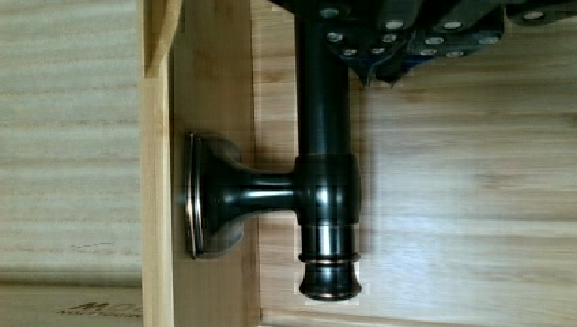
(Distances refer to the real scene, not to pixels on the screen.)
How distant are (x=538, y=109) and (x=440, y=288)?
3.88 inches

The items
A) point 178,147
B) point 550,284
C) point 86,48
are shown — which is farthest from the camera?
point 86,48

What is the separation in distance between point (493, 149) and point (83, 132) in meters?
0.234

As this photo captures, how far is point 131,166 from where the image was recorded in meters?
0.251

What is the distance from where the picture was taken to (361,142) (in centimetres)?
22.1

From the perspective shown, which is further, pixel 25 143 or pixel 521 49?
pixel 25 143

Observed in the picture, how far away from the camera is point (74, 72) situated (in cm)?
26.2

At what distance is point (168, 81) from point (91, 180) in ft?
0.458

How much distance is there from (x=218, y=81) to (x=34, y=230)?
174 millimetres

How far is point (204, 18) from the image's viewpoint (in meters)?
0.183

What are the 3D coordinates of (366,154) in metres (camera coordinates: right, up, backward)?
(0.038, 0.002, -0.221)

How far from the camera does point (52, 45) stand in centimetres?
26.7

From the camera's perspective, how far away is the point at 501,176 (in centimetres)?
20.4

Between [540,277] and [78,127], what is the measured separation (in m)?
0.268

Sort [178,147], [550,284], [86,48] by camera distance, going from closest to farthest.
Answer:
[178,147] < [550,284] < [86,48]

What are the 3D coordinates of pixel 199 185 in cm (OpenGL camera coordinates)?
(-3.6, -1.0, -15.7)

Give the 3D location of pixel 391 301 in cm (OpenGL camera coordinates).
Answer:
(4.9, -7.3, -21.5)

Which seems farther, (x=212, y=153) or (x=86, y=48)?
(x=86, y=48)

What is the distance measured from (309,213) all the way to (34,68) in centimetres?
21.9

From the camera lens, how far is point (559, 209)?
0.646ft

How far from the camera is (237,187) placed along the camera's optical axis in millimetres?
164

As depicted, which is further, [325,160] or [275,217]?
[275,217]

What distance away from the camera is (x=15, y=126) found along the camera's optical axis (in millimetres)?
275
